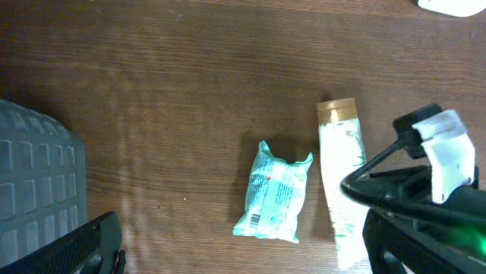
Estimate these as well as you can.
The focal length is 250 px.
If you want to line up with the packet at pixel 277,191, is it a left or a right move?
Right.
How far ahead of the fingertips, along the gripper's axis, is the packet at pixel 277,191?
0.178 m.
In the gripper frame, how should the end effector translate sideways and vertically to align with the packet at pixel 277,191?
0.042 m right and 0.124 m down.
